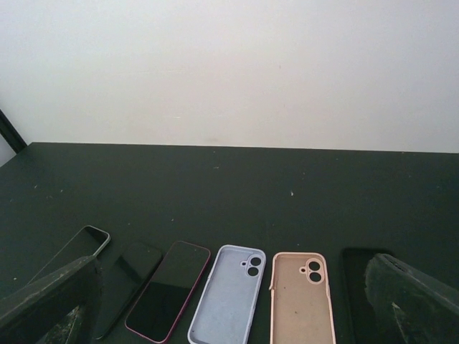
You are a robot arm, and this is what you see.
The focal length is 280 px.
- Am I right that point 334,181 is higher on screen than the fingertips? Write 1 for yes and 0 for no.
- 1.
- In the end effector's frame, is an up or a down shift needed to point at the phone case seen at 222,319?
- To aim directly at the phone case seen at 222,319, the end effector must shift, in its own frame, down.
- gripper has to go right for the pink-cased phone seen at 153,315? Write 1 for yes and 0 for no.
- 0
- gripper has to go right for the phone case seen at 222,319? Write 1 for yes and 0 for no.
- 0
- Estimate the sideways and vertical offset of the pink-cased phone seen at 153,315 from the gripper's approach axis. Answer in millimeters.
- You'd move 107 millimeters to the left and 274 millimeters down.
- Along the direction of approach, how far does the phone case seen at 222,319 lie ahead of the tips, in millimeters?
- 178 millimeters or so.
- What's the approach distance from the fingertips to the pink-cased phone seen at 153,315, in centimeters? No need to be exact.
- 19 centimeters in the pointing direction.
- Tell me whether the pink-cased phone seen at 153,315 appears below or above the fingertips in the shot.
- In the shot, the pink-cased phone seen at 153,315 is below the fingertips.
